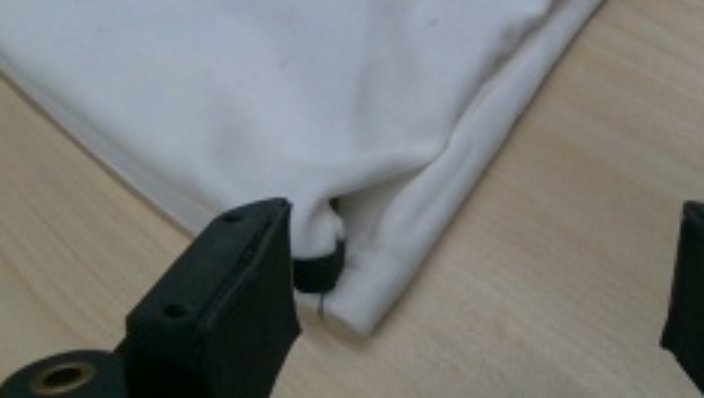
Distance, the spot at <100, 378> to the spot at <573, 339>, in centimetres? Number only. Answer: 10.2
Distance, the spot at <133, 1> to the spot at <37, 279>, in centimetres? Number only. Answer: 10.3
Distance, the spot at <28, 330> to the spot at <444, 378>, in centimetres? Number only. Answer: 10.0
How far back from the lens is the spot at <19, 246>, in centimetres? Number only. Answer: 17.8
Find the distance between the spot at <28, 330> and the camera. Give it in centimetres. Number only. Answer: 16.3
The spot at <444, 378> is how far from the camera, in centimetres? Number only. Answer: 13.8
